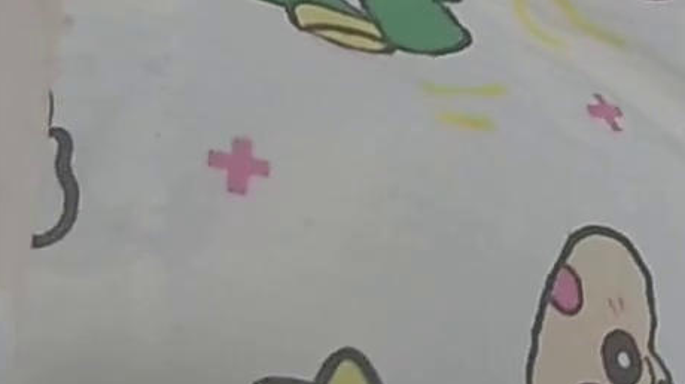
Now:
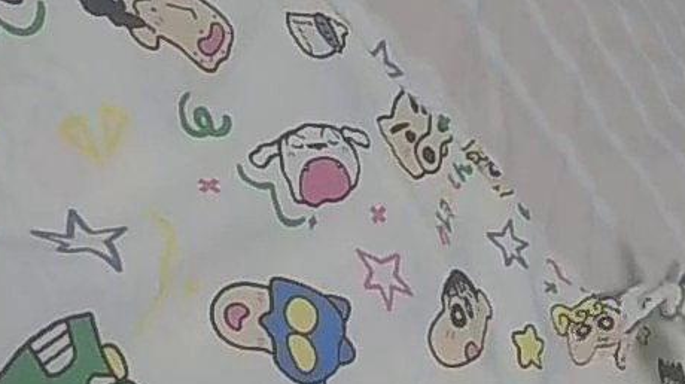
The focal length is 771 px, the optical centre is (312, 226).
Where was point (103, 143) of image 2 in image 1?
out of view
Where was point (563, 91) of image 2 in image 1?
out of view
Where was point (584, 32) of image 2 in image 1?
out of view
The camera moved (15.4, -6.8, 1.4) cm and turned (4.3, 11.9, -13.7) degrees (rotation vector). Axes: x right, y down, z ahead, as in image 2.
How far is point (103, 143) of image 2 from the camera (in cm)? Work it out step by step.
In image 1: out of view, so can't triangulate
Depth ≈ 23.3 cm
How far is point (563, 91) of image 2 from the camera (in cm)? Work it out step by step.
In image 1: out of view, so can't triangulate
Depth ≈ 49.2 cm
